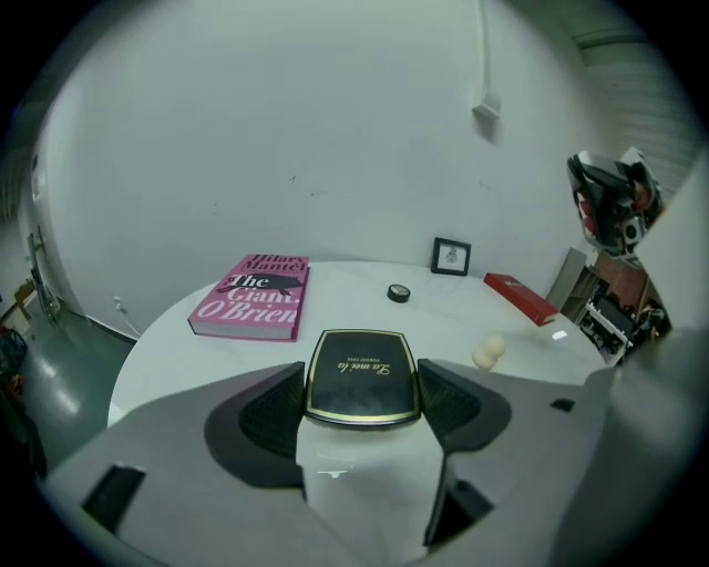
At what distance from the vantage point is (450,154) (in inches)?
14.92

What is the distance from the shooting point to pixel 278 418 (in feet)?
0.207

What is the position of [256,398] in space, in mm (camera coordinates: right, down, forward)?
(-40, 46, 53)

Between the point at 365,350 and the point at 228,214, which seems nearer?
the point at 365,350

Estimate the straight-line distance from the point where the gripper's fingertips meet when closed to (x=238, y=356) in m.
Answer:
0.185

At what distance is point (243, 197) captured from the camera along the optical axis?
384 millimetres

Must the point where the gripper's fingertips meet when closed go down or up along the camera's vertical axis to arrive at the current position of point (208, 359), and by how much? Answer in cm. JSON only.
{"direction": "down", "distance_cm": 4.9}

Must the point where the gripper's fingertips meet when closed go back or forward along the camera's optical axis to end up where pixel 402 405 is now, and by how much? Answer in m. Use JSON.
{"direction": "back", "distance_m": 0.033}

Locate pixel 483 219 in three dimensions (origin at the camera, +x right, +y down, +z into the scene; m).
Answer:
(0.443, -0.219, 0.485)

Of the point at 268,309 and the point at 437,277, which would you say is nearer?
the point at 268,309

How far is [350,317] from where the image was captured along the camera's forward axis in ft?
0.936

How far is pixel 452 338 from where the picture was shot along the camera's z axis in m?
0.267

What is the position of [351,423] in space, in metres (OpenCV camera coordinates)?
(-0.003, 0.071, 0.069)

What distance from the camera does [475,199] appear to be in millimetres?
450

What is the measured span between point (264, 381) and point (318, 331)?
0.184 m

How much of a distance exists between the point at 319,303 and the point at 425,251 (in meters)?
0.395

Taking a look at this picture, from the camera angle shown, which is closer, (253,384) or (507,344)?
(253,384)

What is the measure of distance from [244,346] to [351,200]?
1.352 ft

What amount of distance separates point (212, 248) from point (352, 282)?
474 mm

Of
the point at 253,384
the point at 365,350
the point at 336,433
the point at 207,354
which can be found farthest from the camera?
the point at 207,354

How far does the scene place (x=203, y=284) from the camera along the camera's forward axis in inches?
19.20

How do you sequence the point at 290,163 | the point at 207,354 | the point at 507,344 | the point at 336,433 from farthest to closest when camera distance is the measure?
the point at 290,163 → the point at 507,344 → the point at 207,354 → the point at 336,433

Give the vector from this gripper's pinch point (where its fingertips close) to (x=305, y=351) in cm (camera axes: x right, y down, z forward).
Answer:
(-7.8, 4.1, 10.1)

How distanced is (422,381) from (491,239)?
677mm

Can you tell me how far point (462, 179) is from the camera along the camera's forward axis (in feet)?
1.369

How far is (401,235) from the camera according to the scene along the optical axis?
49.0 cm

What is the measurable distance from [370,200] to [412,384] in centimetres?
44.9
